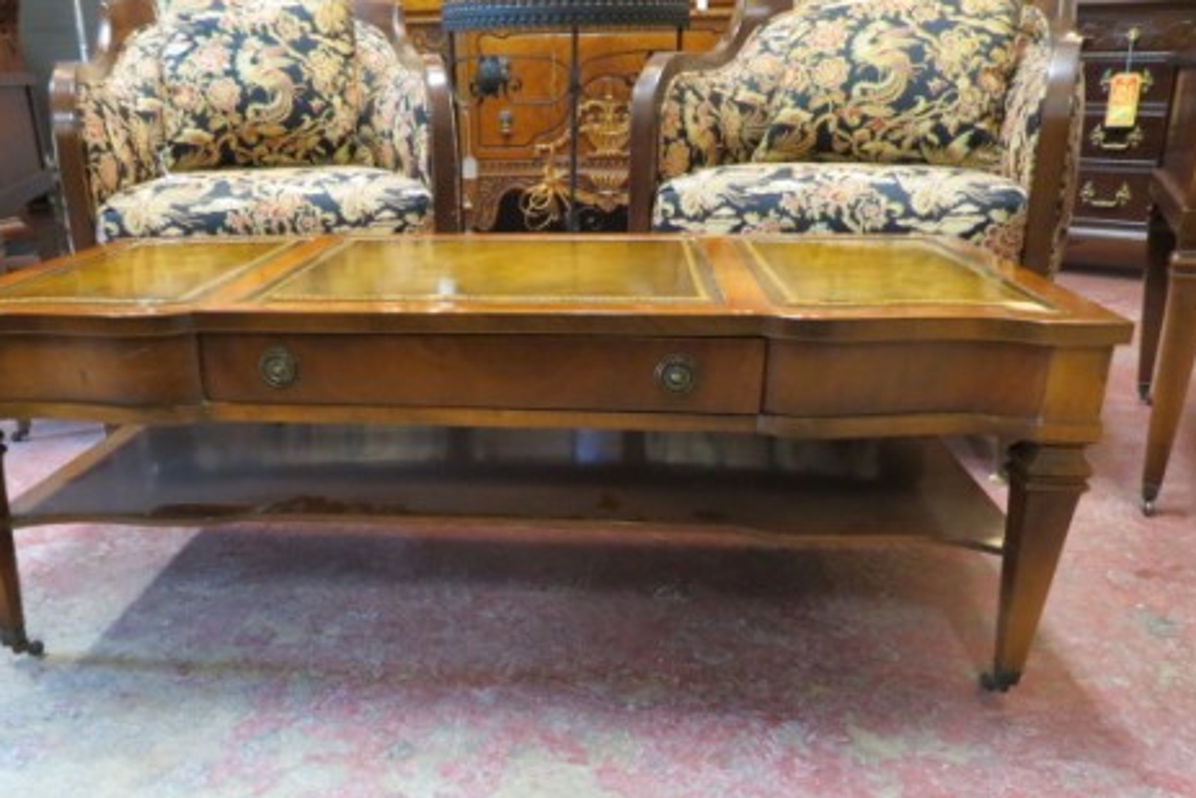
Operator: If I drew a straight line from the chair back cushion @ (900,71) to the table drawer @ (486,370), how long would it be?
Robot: 114 centimeters.
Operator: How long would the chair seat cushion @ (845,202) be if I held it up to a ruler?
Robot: 53 centimeters.
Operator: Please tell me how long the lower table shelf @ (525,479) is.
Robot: 105 centimeters.
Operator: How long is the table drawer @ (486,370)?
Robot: 54 centimeters.
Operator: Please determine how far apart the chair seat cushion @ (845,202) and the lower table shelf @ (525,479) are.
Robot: 76 centimeters.
